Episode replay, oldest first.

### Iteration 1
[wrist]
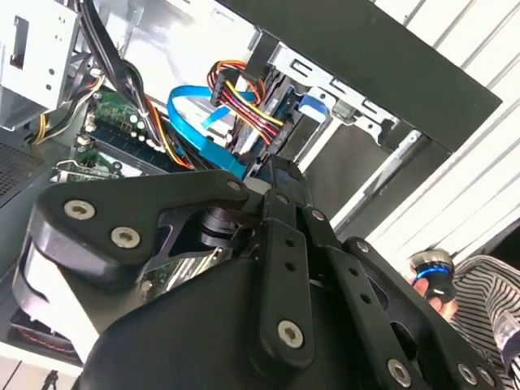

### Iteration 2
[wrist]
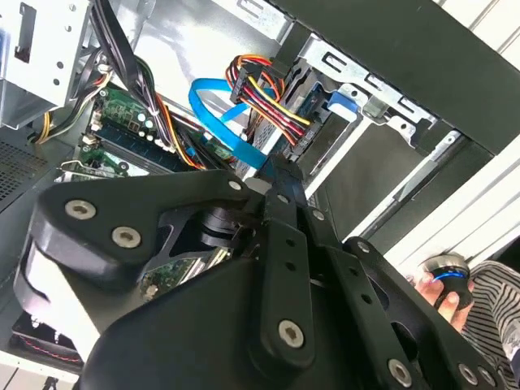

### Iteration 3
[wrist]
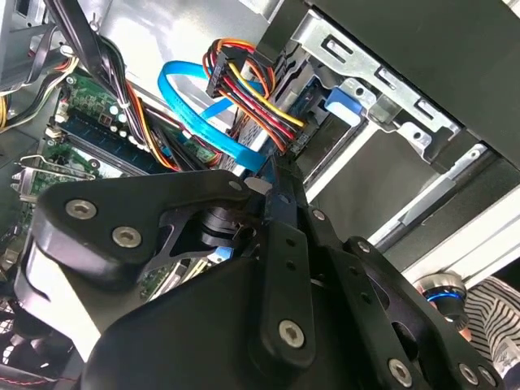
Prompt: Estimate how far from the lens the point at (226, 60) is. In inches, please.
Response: About 5.6 inches.

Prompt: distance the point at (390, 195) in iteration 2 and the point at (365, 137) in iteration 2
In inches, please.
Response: Around 4.8 inches.

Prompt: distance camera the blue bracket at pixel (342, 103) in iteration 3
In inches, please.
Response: 5.5 inches from the camera.

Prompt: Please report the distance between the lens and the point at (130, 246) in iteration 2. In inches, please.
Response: About 2.8 inches from the camera.

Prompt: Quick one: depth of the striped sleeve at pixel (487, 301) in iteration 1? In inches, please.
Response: I'd estimate 26.3 inches.

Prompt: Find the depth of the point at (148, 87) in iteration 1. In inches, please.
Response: Looks like 13.8 inches.

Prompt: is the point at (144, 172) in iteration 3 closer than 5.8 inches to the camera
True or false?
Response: False

